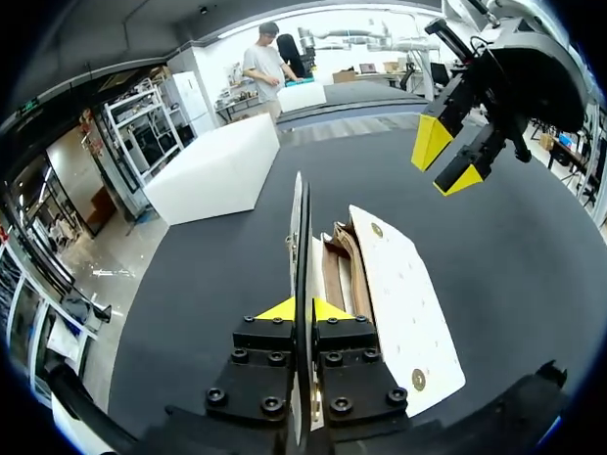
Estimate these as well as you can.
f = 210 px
how far is it the spot at pixel column 181, row 211 to the white block at pixel column 216, row 175
(Unit: millimeters) Answer in JSON. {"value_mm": 177}
distance from camera to the white block at pixel column 216, row 175? (Unit: millimeters) Answer in JSON. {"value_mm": 423}
Tell me: the spot at pixel column 268, row 281 or the spot at pixel column 349, row 138, which is nearer the camera? Answer in JSON. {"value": "spot at pixel column 268, row 281"}
Check whether the distance from the camera to the spot at pixel column 254, row 194 exceeds 680 millimeters. Answer in JSON. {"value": false}
From this vantage point, how far off is the spot at pixel column 262, row 137? (Unit: millimeters) Answer in JSON. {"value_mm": 577}
When you look at this picture and think about how far things are from the camera, which would you say is nearer, the spot at pixel column 423, row 184 or the spot at pixel column 199, row 152? Answer in JSON. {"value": "spot at pixel column 423, row 184"}
